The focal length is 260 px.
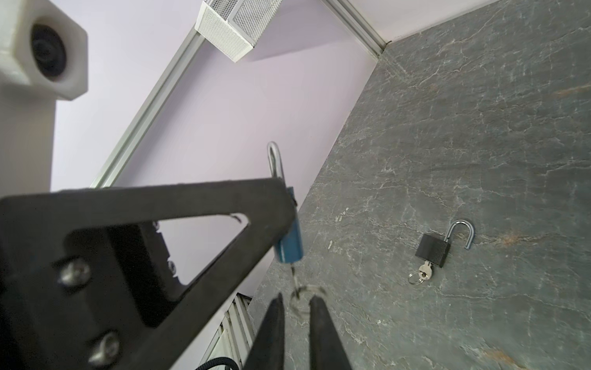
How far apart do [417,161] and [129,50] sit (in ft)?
1.889

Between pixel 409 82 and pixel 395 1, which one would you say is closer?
pixel 409 82

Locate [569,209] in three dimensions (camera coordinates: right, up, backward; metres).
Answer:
(0.250, -0.020, -0.243)

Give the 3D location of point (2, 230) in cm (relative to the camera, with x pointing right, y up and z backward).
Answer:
(-7.5, -1.1, -6.8)

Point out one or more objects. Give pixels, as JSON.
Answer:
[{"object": "blue lock key", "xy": [294, 274]}]

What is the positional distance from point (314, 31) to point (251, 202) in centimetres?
67.4

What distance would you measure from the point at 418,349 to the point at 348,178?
0.299 meters

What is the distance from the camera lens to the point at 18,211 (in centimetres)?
7.0

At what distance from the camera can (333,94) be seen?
0.690 m

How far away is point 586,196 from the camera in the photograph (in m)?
0.237

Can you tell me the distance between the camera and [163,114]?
0.553 metres

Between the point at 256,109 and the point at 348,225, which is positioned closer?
the point at 348,225

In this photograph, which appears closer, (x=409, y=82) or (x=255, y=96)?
(x=409, y=82)

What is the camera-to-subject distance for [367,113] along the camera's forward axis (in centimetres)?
58.8

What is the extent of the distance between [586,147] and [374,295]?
0.272 metres

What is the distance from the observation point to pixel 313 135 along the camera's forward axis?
0.685 metres

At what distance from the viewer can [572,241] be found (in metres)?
0.233

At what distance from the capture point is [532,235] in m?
0.257
